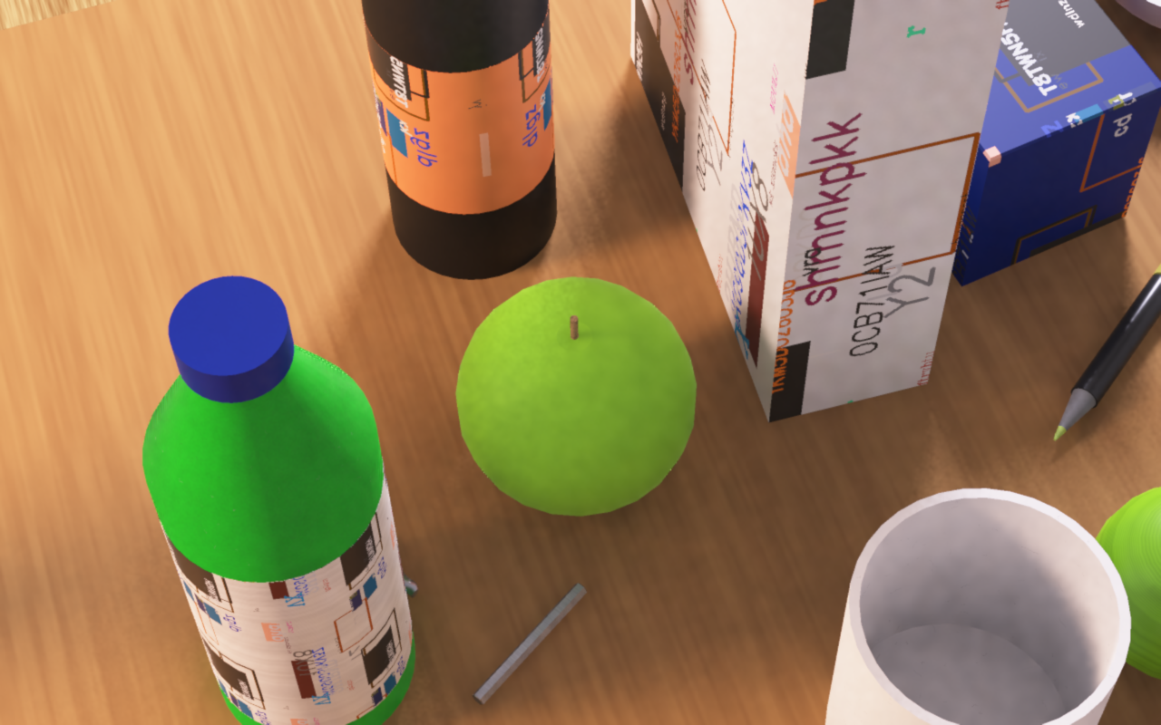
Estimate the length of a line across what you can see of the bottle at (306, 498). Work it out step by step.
Real size ≈ 6.3 cm
Opposite edges: (161, 526), (387, 484)
Apparent size = √((387 - 161)² + (526 - 484)²) = 230 px
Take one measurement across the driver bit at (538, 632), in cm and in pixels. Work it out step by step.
Real size ≈ 5.2 cm
Opposite edges: (476, 700), (582, 586)
Apparent size = √((582 - 476)² + (700 - 586)²) = 156 px
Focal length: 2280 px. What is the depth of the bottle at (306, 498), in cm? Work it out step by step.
Depth = focal length · real size / apparent size = 2280 · 6.3 / 230 = 62.5 cm
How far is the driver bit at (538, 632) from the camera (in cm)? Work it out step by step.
Depth = focal length · real size / apparent size = 2280 · 5.2 / 156 = 76.0 cm
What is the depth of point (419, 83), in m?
0.725
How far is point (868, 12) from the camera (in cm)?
60.8
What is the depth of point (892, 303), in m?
0.736
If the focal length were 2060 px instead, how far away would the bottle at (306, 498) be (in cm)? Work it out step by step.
Depth = focal length · real size / apparent size = 2060 · 6.3 / 230 = 56.4 cm
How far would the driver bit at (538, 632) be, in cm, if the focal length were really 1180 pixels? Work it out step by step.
Depth = focal length · real size / apparent size = 1180 · 5.2 / 156 = 39.3 cm
